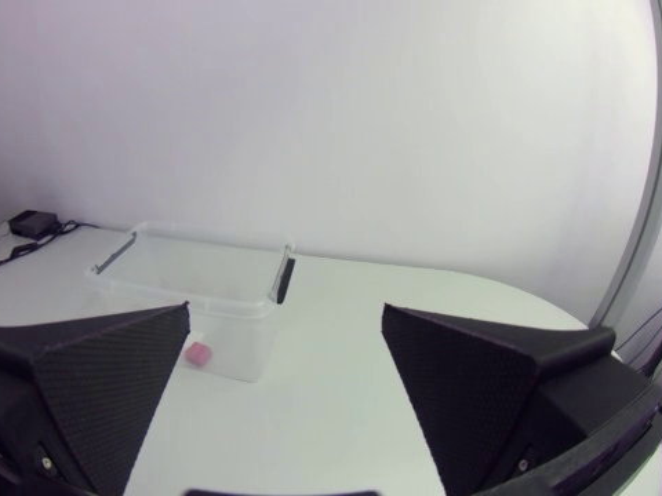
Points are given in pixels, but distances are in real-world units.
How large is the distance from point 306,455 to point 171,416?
19.5 cm

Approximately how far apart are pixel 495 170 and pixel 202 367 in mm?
677

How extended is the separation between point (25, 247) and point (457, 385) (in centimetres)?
115.5

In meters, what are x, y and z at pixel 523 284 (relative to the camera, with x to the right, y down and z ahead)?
(0.533, 0.105, 0.744)

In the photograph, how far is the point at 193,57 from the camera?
1.755 feet

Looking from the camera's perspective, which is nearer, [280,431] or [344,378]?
[280,431]

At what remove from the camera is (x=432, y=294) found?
0.662m

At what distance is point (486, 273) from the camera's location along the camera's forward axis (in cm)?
74.0

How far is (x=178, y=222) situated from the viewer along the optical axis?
30.43 inches

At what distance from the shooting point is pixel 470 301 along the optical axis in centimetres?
64.3

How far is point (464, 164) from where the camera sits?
60.6cm

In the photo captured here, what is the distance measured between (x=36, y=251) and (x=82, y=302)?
402 mm

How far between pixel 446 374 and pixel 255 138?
25.49 inches

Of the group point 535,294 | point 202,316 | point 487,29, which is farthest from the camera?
point 535,294

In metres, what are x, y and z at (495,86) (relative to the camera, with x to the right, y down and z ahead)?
(0.343, -0.314, 0.507)

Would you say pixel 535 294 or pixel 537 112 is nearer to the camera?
pixel 537 112

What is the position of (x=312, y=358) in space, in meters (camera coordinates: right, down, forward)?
(-0.027, 0.181, 0.490)

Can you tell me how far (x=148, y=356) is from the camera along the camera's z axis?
68 millimetres

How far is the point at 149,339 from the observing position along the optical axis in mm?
70

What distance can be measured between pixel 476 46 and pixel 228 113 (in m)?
0.539

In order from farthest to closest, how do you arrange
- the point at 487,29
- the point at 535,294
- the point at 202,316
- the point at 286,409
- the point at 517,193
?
1. the point at 535,294
2. the point at 517,193
3. the point at 487,29
4. the point at 286,409
5. the point at 202,316

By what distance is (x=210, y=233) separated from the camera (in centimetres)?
49.1
